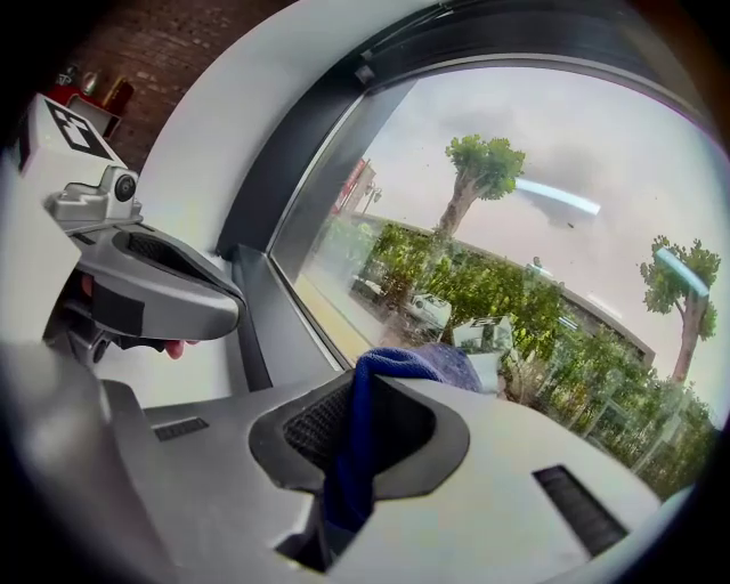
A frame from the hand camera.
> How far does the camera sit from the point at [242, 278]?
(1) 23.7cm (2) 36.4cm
1
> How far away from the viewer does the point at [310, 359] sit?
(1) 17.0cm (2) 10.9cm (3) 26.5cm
1
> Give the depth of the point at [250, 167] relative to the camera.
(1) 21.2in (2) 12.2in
2
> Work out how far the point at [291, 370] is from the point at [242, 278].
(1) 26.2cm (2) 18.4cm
2
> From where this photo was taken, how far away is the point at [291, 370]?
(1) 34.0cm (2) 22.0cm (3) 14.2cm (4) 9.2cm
3
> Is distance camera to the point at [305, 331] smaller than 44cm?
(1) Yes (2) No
1
